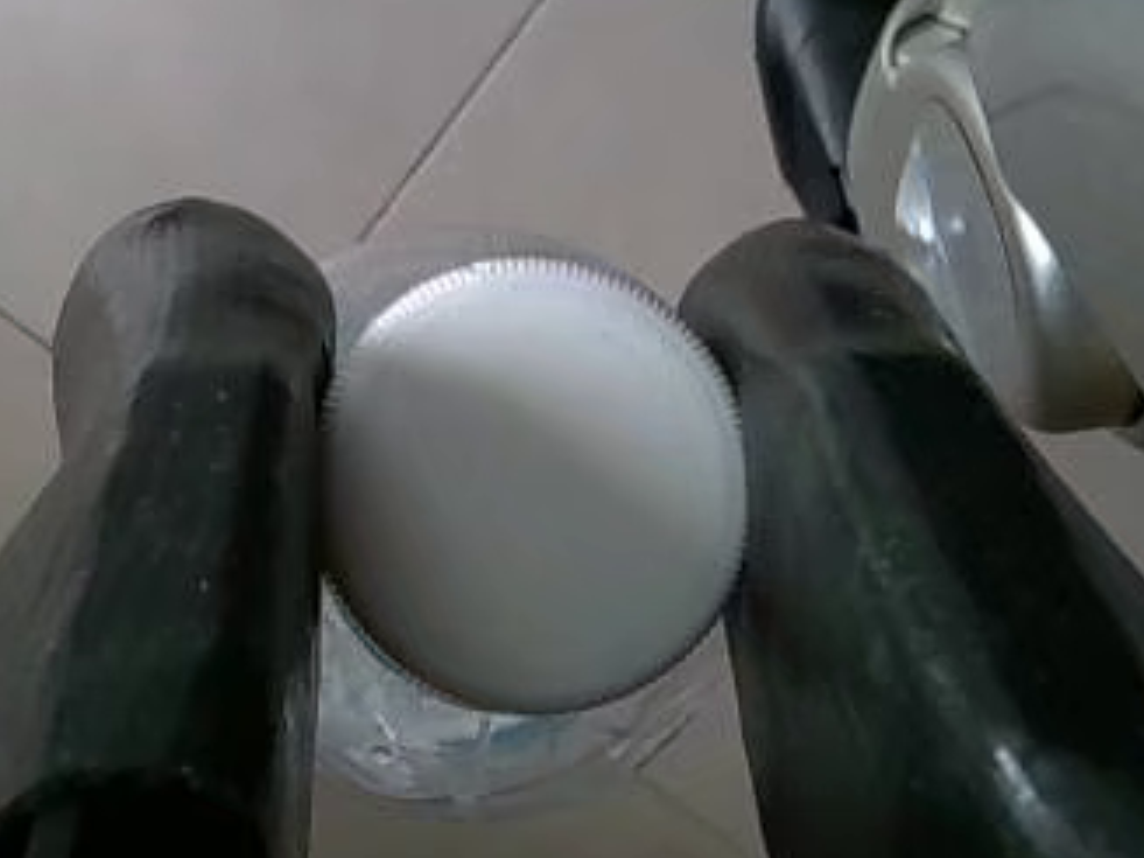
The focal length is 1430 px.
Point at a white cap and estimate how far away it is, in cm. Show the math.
Pixel: (533, 516)
Edge pixels: (533, 260), (533, 712)
Size in pixels = 712 - 260 = 452 px
Real size ≈ 2.6 cm
Depth = focal length * real size / size in pixels = 1430 * 2.6 / 452 = 8.2 cm
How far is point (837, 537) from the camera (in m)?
0.069
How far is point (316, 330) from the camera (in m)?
0.088
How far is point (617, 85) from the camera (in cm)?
61.0
